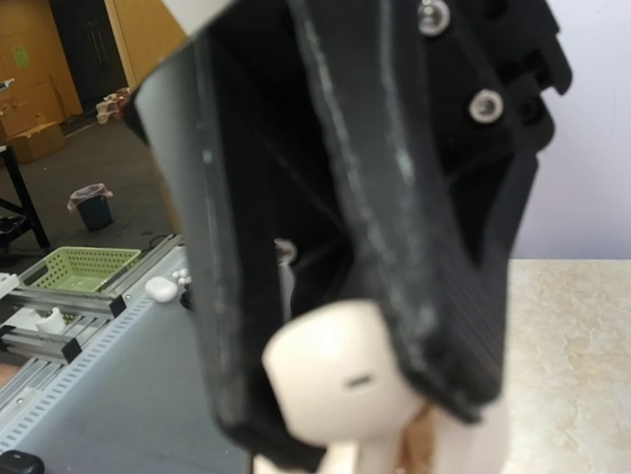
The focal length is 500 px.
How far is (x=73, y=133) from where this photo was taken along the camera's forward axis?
16.559ft

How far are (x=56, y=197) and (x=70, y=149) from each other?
1345 millimetres

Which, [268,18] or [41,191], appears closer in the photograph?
[268,18]

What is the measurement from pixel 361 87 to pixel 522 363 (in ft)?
1.725

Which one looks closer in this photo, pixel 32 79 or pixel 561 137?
pixel 561 137

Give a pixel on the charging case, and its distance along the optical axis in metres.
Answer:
(340, 380), 0.048 metres

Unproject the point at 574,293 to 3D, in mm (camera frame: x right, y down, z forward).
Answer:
(336, 72, 595)

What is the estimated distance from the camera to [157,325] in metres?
0.717

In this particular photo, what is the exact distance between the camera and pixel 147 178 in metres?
3.929

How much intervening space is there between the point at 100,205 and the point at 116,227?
0.384 metres

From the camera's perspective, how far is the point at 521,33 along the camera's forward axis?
99 mm

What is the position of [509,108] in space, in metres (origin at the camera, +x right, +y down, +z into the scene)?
(0.038, -0.025, 0.092)

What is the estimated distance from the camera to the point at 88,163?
473.8 centimetres

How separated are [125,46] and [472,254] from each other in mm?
1579

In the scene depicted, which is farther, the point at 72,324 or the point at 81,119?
the point at 81,119

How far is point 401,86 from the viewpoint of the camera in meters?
0.057

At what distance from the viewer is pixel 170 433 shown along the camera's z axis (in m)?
0.518

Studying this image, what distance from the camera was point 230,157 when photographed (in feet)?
0.253
